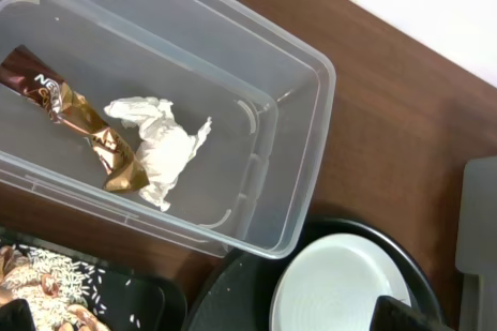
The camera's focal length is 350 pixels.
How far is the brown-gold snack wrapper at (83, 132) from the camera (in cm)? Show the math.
Real size: about 14.5 cm
Endpoints: (7, 56), (139, 188)
Apparent size = sqrt((139 - 7)^2 + (188 - 56)^2) = 187 px
Distance from the camera = focal length * real size / apparent size = 350 * 14.5 / 187 = 27.1 cm
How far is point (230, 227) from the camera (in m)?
0.359
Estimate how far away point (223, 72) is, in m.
0.375
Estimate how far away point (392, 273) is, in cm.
40.6
